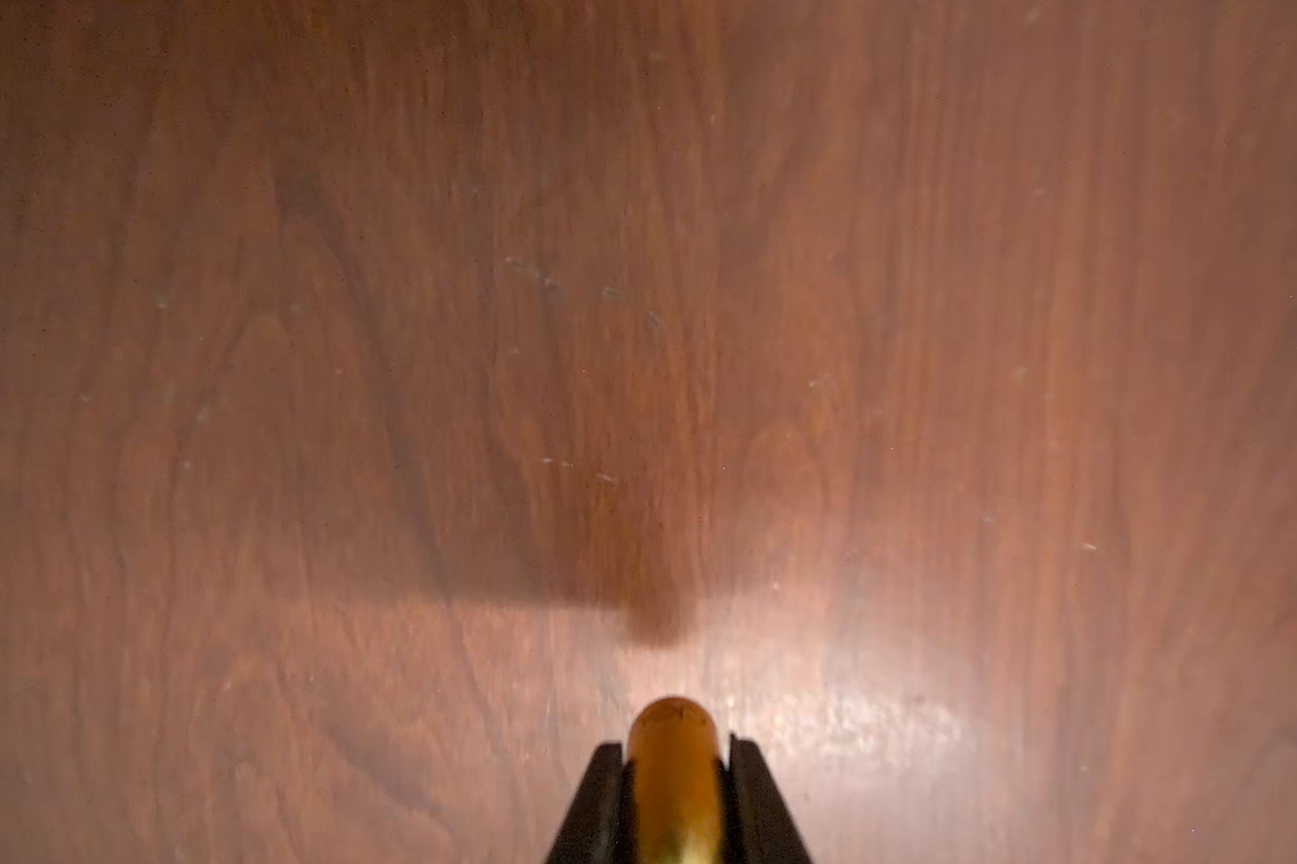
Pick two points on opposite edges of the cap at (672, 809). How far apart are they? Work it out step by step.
True size ≈ 1.3 cm
Edges: (629, 809), (725, 809)
Size in the image = 725 − 629 = 96 px
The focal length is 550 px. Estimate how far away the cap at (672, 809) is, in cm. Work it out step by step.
Depth = focal length × true size / size in the image = 550 × 1.3 / 96 = 7.4 cm
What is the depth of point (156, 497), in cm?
11.7
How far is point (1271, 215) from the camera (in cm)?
11.8
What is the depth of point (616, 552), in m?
0.123
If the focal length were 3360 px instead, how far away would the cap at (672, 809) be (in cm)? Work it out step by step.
Depth = focal length × true size / size in the image = 3360 × 1.3 / 96 = 45.5 cm
